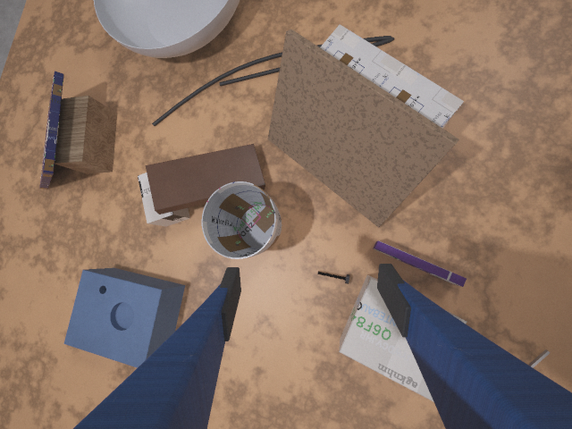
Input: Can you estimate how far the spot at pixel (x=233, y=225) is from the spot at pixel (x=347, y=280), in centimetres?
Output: 13.3 cm.
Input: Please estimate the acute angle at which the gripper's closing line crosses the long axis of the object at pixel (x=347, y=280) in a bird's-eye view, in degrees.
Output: 13°.
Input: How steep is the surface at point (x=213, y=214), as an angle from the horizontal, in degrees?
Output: 85°.
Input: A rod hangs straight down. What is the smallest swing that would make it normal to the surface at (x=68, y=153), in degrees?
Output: 0°.
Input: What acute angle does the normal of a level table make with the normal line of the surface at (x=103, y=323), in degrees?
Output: 0°.
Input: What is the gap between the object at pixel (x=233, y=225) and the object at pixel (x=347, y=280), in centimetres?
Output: 5.4 cm.
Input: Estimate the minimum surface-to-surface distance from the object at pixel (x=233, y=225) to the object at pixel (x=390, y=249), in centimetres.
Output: 9.3 cm.
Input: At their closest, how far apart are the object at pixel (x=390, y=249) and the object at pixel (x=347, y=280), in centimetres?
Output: 3.6 cm.
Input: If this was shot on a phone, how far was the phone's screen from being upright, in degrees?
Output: 76°.
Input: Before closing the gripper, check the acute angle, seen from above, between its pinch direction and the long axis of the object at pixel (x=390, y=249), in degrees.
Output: 26°.
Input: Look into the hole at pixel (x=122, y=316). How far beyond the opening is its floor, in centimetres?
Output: 0.7 cm.
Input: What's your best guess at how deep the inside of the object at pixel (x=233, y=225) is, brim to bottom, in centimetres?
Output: 7.0 cm.
